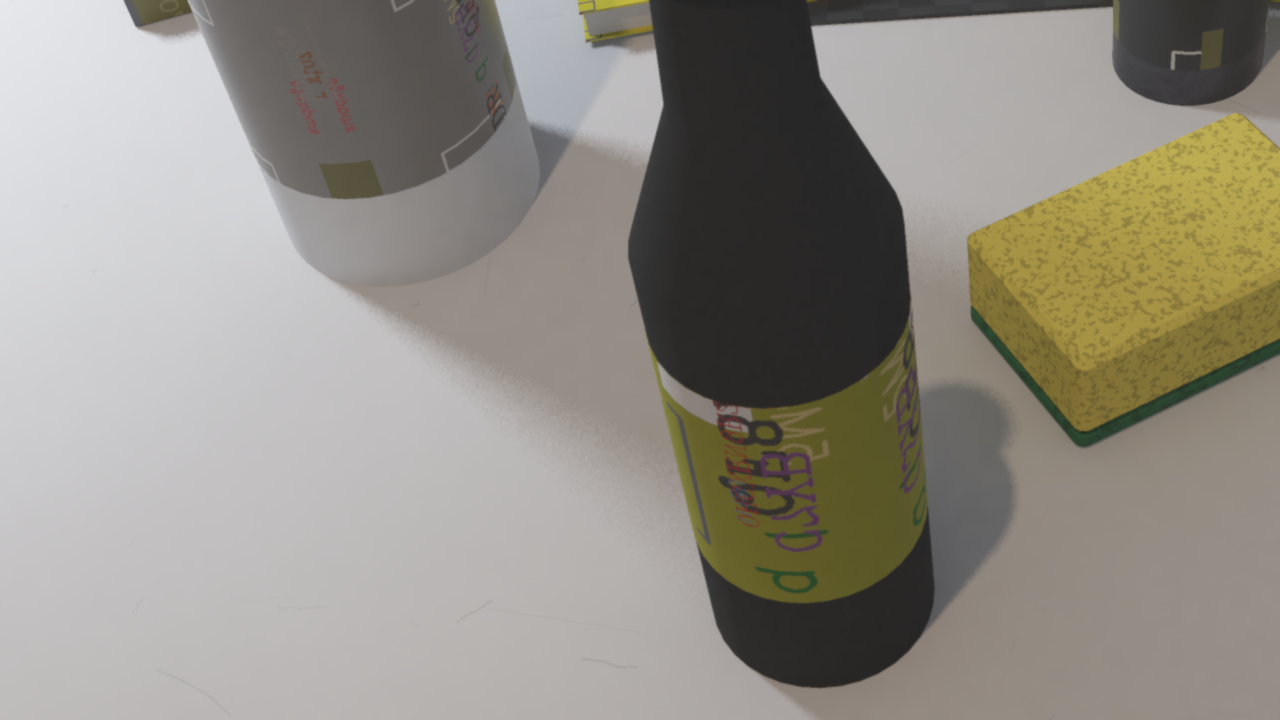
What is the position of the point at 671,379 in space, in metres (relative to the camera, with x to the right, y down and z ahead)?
(0.007, 0.004, 0.421)

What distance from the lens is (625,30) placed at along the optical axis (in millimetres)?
679

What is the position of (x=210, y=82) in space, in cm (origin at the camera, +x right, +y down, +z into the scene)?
(-15.8, -10.2, 70.3)

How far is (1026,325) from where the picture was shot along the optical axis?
20.77 inches

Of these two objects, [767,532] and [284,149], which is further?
[284,149]

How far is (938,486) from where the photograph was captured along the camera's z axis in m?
0.531

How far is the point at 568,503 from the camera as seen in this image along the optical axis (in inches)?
21.57

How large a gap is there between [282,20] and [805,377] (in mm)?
214

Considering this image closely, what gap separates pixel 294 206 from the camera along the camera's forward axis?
23.76 inches

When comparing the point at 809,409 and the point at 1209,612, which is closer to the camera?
the point at 809,409

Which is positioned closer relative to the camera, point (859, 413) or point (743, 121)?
point (743, 121)

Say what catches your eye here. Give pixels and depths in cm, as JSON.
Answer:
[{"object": "sponge", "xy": [1138, 280], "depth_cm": 52.0}]

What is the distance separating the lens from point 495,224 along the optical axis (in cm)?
61.6

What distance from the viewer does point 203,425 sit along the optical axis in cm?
59.1

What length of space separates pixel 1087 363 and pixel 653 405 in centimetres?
13.0

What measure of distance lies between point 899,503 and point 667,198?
10.8cm

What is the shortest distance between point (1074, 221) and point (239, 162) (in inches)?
11.64

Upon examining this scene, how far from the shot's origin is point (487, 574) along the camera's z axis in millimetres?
536
